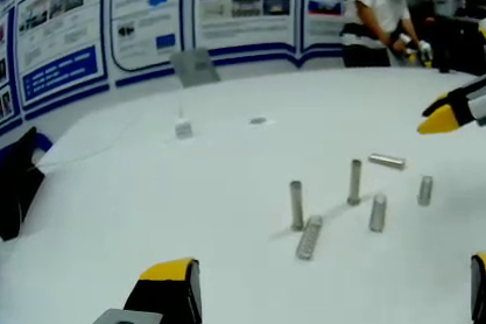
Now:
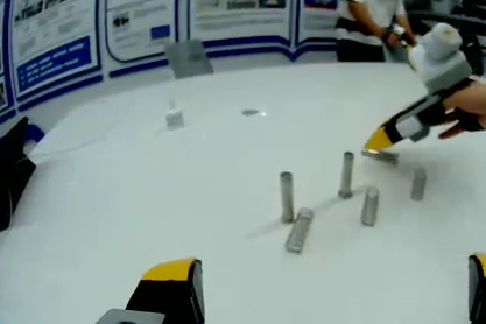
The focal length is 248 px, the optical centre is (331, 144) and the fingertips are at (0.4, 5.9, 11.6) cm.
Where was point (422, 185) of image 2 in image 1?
[429, 190]
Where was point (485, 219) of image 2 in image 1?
out of view
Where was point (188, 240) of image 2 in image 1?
[197, 248]
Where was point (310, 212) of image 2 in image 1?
[320, 219]
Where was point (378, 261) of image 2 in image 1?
[386, 266]
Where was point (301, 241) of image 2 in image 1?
[311, 248]
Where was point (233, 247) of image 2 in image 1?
[244, 255]
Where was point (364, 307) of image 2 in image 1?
[372, 310]
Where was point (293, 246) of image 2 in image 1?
[303, 253]
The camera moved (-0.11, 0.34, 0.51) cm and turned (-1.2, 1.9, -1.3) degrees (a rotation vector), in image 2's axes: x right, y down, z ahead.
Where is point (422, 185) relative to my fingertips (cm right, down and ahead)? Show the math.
In image 1: (429, 190)
Lens distortion: small
With the camera's turn undone = (429, 190) rotated by (1.2, -1.9, 1.3) degrees = (418, 186)
Parallax in x = 418 - 422 = -4 px, too small to triangulate
Depth ≈ 30.3 cm
Right of the camera ≈ 11.8 cm
Down from the camera ≈ 5.3 cm
From the fingertips = (right, down, depth) - fingertips = (11.8, 5.3, 30.3) - (0.4, 5.9, 11.6) = (11.4, -0.6, 18.7) cm
If I closed now, would that point be between the fingertips? no
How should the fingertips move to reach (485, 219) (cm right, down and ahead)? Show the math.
In image 1: out of view, so can't triangulate
Depth ≈ 25.6 cm
Right of the camera ≈ 19.3 cm
Down from the camera ≈ 9.4 cm
From the fingertips = (right, down, depth) - fingertips = (19.3, 9.4, 25.6) - (0.4, 5.9, 11.6) = (18.9, 3.5, 14.0) cm
If I closed now, would that point be between the fingertips? no
